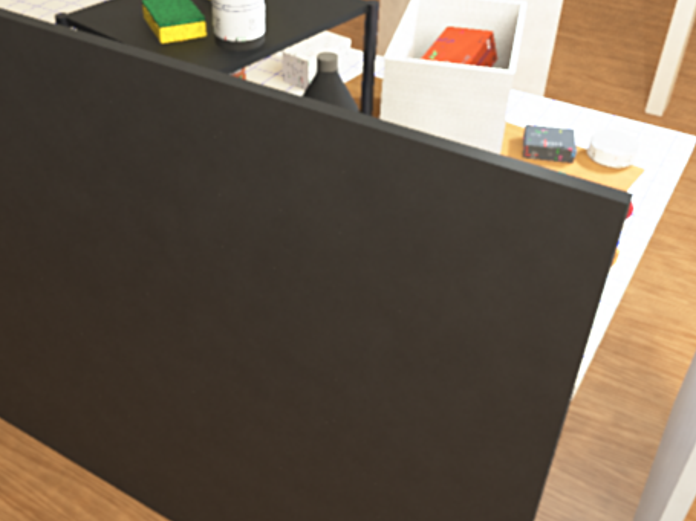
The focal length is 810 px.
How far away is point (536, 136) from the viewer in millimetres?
1473

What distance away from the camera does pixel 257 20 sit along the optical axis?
109.4cm

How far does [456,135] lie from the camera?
132.5 centimetres

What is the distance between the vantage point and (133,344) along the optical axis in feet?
4.294

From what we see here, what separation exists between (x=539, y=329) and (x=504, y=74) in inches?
20.58

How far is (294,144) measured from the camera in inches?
35.22

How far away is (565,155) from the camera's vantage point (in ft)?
4.759

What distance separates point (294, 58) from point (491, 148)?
50.9 centimetres

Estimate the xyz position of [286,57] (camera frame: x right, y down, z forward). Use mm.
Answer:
(-125, -415, 1638)

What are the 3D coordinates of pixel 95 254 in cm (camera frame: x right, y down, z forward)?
(-38.8, -0.9, 122.2)

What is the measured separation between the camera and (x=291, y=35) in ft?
3.771

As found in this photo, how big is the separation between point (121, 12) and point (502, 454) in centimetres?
83.4

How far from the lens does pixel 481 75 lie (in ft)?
4.110

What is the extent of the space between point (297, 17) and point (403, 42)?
0.258m

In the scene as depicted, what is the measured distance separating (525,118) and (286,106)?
0.832m

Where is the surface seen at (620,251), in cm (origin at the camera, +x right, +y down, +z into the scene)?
(40.3, -1.4, 122.5)

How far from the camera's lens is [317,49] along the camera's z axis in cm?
164.7
